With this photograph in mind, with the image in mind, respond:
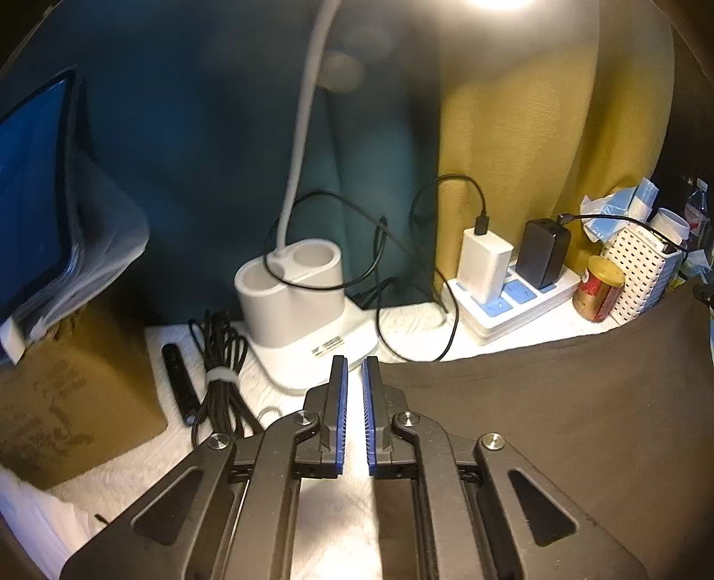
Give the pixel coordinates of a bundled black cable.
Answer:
[221,379]

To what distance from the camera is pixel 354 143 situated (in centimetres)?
18.0

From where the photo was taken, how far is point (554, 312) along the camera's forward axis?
0.254 m

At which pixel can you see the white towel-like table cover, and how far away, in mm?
(402, 328), 254 mm

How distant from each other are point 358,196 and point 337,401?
16.9 centimetres

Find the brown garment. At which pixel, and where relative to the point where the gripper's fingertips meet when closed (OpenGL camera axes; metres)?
(558, 402), offset (0.162, -0.051, -0.031)

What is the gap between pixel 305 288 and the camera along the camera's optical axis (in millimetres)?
199

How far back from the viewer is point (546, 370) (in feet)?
0.614

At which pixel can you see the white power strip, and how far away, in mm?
[513,308], 231 mm

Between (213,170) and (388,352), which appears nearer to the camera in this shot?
(213,170)

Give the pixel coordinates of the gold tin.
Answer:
(598, 290)

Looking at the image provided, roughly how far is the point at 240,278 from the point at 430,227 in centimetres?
17.2

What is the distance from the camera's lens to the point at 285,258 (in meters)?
0.215

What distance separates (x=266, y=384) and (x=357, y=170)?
184mm

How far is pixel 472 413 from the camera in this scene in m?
0.171

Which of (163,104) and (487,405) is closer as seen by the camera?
(163,104)

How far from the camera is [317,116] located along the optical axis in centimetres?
15.4

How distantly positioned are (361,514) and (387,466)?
10.4cm

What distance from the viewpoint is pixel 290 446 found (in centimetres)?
6.6

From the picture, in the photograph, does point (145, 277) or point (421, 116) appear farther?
point (145, 277)

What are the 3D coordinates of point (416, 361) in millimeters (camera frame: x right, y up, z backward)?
(50, -55, -216)

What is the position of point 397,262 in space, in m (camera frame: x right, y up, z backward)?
(0.041, 0.031, -0.268)
